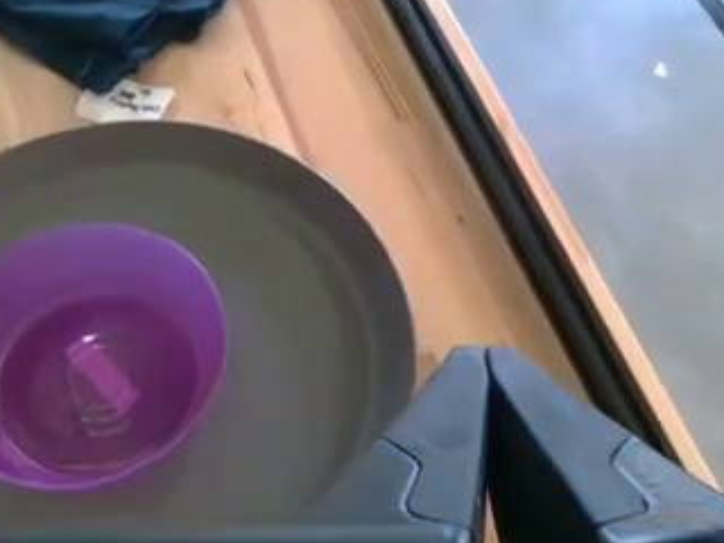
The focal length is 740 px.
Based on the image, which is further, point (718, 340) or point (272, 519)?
point (718, 340)

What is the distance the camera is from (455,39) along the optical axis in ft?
1.612

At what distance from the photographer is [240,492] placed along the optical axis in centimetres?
34.6

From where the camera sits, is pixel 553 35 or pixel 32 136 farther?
pixel 553 35

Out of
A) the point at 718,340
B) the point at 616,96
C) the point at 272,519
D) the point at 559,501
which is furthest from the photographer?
the point at 616,96

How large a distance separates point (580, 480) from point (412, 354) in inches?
12.02

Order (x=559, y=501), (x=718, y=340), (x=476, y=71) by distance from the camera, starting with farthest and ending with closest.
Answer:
(x=718, y=340) > (x=476, y=71) > (x=559, y=501)

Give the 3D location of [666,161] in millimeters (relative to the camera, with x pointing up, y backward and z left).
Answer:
(259, -1683, -721)

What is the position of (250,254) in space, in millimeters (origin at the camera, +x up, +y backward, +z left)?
(9, -402, 59)

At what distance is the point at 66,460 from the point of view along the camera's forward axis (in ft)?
1.124

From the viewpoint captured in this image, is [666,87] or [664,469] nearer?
[664,469]

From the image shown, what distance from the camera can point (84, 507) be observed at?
1.103ft

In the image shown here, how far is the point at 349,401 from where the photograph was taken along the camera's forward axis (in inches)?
14.65

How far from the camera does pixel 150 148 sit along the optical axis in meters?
0.419

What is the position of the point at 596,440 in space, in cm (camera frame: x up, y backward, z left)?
(-1.7, -7.3, -2.4)

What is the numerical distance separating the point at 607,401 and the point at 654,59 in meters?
1.703

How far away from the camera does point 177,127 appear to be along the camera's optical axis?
42.2 cm

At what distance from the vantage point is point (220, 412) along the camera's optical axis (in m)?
0.361

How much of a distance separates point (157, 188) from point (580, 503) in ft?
1.239

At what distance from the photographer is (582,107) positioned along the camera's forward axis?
5.666 ft

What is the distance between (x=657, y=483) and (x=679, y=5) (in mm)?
2222

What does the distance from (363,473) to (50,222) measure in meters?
0.366

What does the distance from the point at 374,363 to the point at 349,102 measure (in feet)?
0.594
